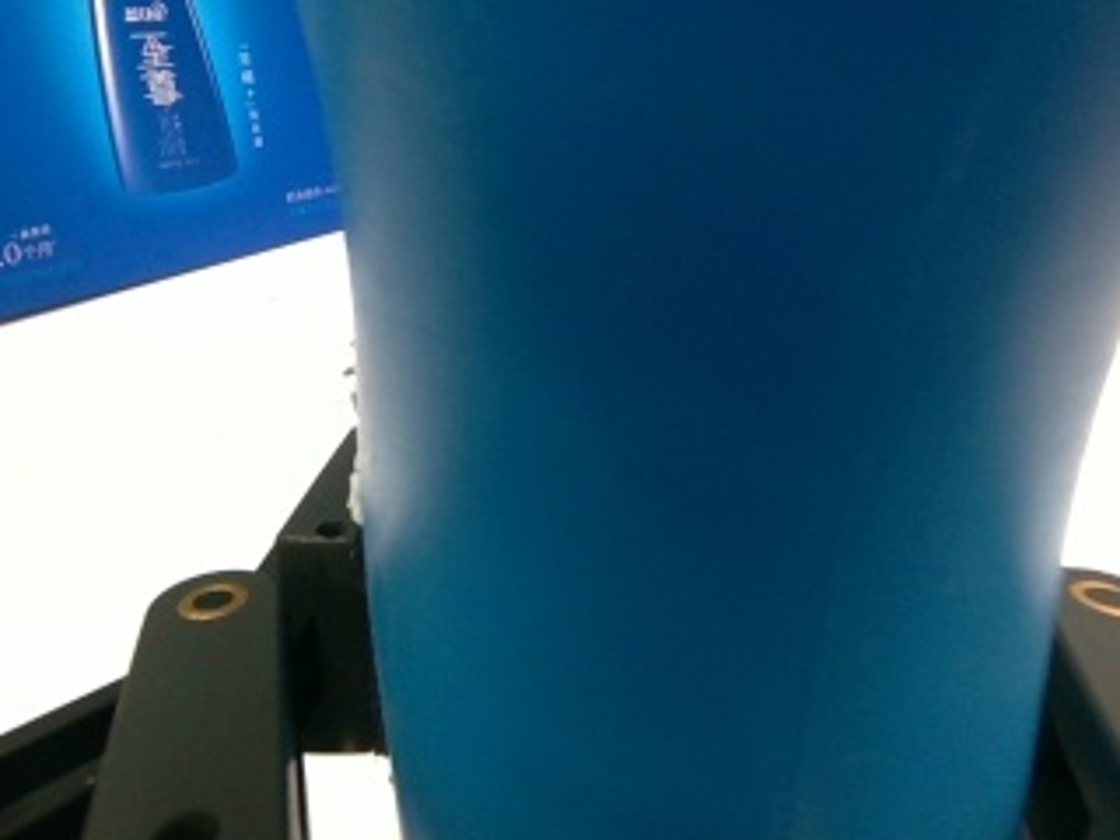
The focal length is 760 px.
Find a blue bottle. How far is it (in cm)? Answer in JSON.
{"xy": [162, 96], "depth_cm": 39.6}
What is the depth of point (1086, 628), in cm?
6.8
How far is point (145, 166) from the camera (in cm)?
40.0
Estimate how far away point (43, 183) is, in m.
0.36
